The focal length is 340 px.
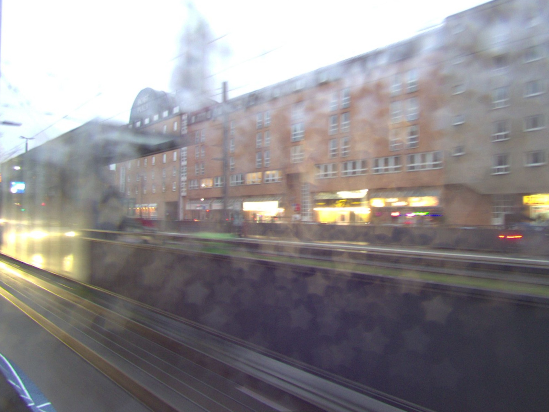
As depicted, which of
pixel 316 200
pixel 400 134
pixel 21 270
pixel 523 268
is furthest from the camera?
pixel 316 200

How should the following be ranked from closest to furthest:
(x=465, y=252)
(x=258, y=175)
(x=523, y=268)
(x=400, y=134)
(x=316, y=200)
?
(x=523, y=268)
(x=465, y=252)
(x=400, y=134)
(x=316, y=200)
(x=258, y=175)

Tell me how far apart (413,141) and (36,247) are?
115ft

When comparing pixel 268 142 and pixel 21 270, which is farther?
pixel 268 142

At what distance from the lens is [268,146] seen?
166ft

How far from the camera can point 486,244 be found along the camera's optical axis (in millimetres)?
11431

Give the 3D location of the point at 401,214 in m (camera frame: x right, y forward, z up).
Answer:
(13.15, 34.89, -0.82)

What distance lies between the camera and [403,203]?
33.4 metres

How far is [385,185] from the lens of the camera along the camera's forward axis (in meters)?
35.3

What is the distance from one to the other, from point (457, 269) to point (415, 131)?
28.7m

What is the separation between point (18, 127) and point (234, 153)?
38924mm

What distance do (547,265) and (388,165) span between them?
3041 cm

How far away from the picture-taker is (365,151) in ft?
121

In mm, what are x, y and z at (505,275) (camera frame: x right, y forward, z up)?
(6778, 9797, -1970)

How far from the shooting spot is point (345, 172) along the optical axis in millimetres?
39028

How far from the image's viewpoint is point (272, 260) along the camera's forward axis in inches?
471

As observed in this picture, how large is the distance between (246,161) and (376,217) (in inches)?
876

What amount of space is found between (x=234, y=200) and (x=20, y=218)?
147ft

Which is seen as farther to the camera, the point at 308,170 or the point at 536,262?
the point at 308,170

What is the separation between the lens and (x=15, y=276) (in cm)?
777

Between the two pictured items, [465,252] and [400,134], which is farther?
[400,134]

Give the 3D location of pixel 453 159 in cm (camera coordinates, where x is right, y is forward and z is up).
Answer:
(1610, 3013, 403)

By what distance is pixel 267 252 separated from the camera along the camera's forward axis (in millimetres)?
14635
